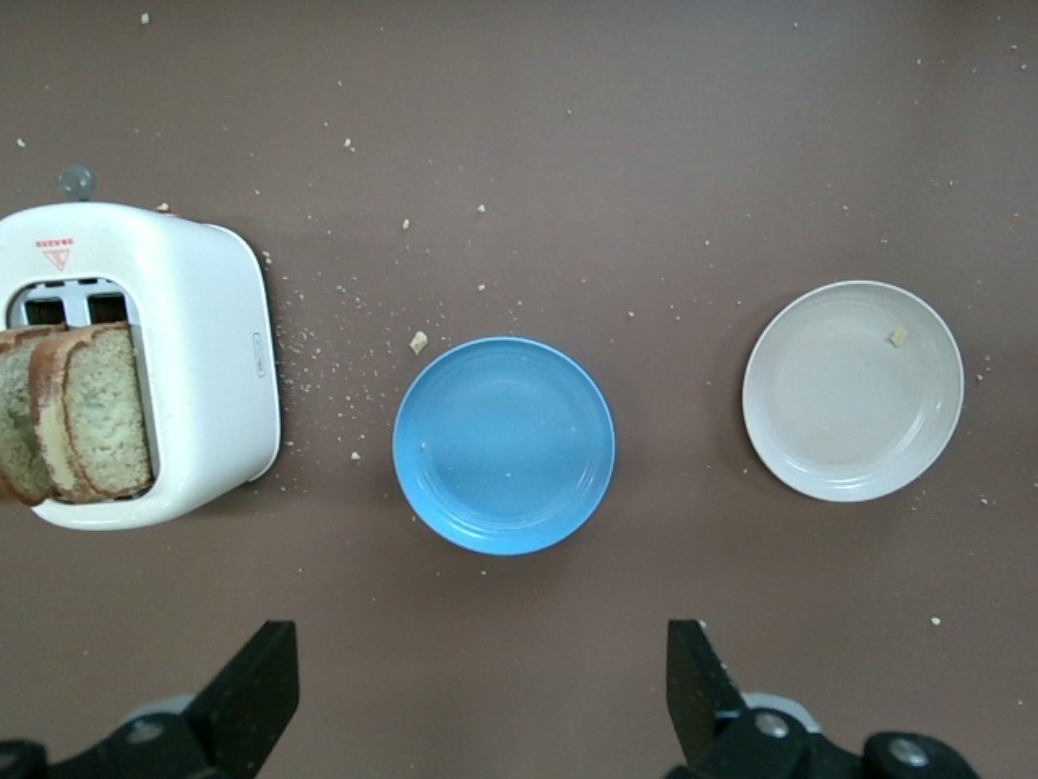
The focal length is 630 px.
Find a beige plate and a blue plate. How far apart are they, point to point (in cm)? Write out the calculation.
Beige plate: at (852, 391), depth ~ 57.1 cm
Blue plate: at (505, 443), depth ~ 57.9 cm
Gap in the image plane ~ 32.1 cm
Depth gap = 57.9 - 57.1 = 0.8 cm
Total distance = sqrt(gap in the image plane**2 + depth gap**2) = sqrt(32.1**2 + 0.8**2) = 32.1 cm
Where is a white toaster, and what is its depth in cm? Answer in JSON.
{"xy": [197, 365], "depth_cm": 43.5}
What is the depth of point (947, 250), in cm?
56.2
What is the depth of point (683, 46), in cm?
54.2
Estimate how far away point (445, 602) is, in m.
0.604
